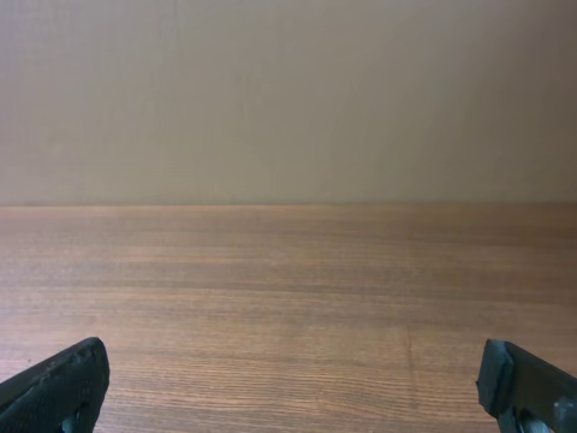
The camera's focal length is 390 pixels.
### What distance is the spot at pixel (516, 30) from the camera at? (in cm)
approximately 50.1 cm

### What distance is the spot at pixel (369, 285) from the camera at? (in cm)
approximately 43.1 cm

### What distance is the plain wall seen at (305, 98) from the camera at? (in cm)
approximately 57.1 cm

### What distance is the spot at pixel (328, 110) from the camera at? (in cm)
approximately 57.5 cm

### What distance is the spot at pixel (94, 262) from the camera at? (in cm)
approximately 50.9 cm

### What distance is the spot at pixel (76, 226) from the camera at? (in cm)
approximately 61.0 cm

